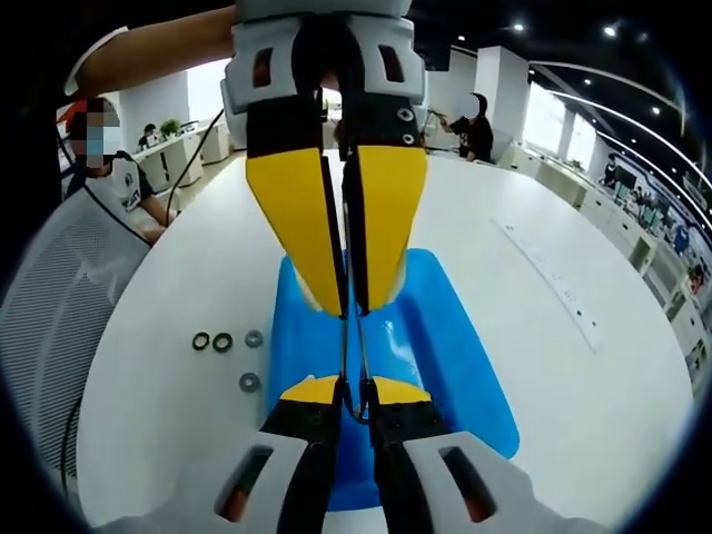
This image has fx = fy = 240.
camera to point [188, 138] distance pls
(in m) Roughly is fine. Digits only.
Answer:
2.22
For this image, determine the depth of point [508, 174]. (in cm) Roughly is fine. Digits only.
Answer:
71
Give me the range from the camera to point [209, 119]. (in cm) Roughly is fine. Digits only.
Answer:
311
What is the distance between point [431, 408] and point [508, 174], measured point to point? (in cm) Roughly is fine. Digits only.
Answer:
94
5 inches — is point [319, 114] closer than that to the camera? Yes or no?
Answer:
Yes.
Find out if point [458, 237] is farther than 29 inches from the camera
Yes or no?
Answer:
No.
